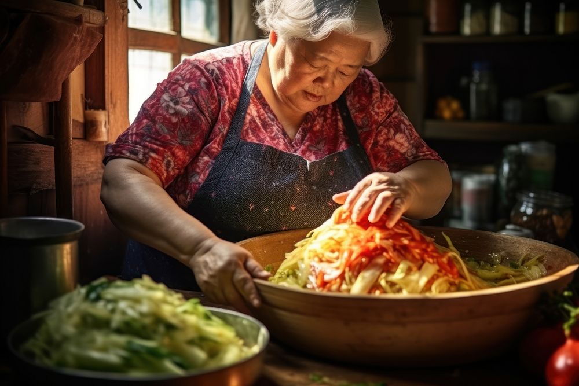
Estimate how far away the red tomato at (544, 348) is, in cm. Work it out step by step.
Edges: (559, 324), (530, 373)
Real size ≈ 13.0 cm
Size in pixels = √((559 - 530)² + (373 - 324)²) = 57 px
Focal length ≈ 650 px
Distance from the camera = focal length × real size / size in pixels = 650 × 13.0 / 57 = 148.2 cm
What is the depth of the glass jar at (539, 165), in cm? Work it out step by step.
Edges: (539, 140), (538, 190)
Real size ≈ 35.9 cm
Size in pixels = √((539 - 538)² + (190 - 140)²) = 50 px
Distance from the camera = focal length × real size / size in pixels = 650 × 35.9 / 50 = 466.7 cm
